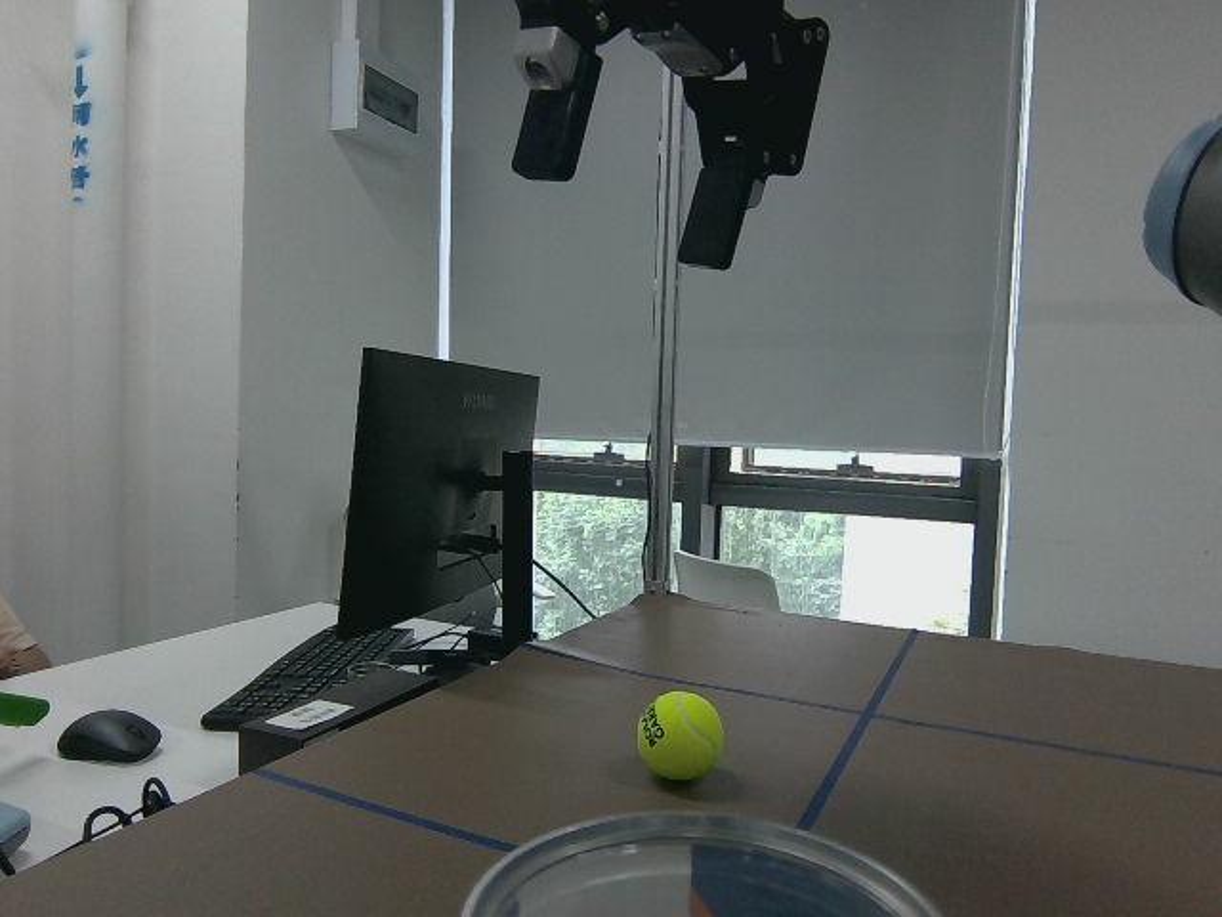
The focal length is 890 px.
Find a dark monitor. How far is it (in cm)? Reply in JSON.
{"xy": [440, 501], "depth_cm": 110.2}
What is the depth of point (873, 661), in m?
1.053
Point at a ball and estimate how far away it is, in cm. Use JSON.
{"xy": [680, 736], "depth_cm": 67.8}
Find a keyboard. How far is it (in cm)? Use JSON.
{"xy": [319, 663], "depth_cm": 123.8}
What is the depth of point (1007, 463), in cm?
220.1
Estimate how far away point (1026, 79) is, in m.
2.199
